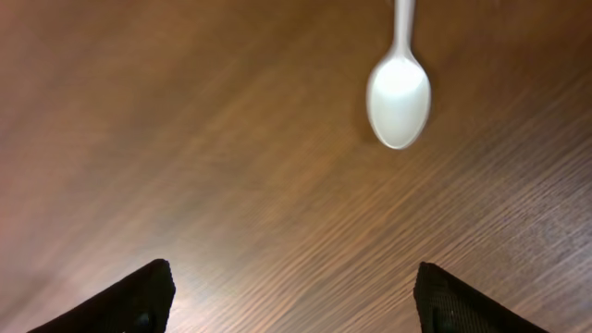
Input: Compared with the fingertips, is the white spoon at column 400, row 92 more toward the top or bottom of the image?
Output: The white spoon at column 400, row 92 is closer to the top edge than the fingertips.
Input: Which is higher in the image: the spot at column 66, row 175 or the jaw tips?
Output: The spot at column 66, row 175 is higher in the image.
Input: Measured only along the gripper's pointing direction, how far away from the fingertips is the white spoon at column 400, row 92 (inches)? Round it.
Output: 5 inches ahead.
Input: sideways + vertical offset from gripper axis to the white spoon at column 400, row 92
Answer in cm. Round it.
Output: The alignment correction needed for the white spoon at column 400, row 92 in gripper coordinates is 7 centimetres to the right and 3 centimetres up.
